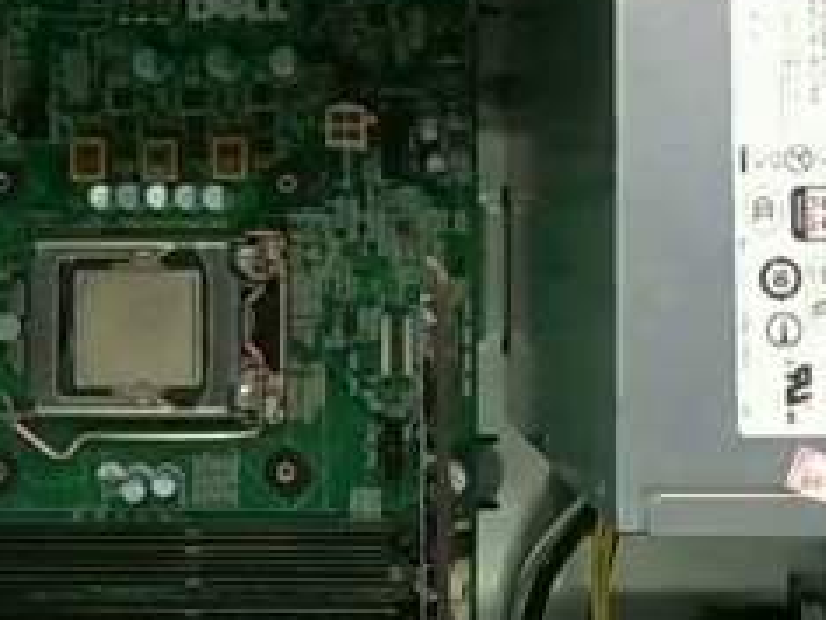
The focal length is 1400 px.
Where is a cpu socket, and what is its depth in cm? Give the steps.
Location: (138, 327)
Edge pixels: (29, 329), (281, 329)
Size in the image = 281 - 29 = 252 px
Physical size: about 6.4 cm
Distance = focal length * physical size / size in the image = 1400 * 6.4 / 252 = 35.6 cm
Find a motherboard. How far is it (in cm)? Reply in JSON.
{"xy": [8, 345], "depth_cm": 35.7}
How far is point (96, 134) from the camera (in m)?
0.362
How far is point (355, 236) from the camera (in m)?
0.362
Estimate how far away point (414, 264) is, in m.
0.362
